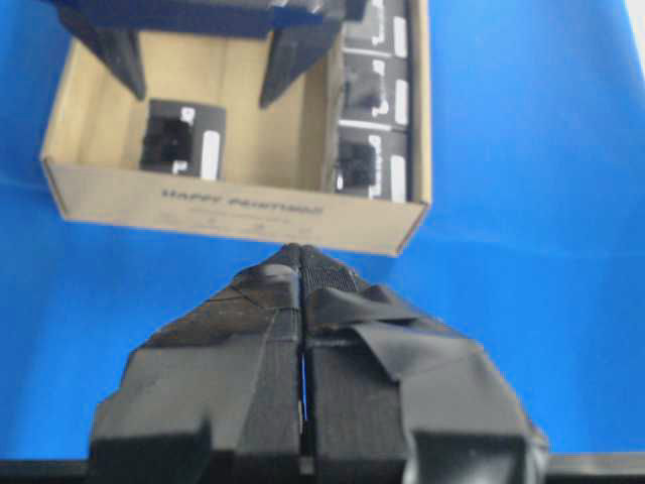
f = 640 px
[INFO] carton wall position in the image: (233, 202)
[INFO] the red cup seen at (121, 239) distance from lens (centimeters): Not in frame.
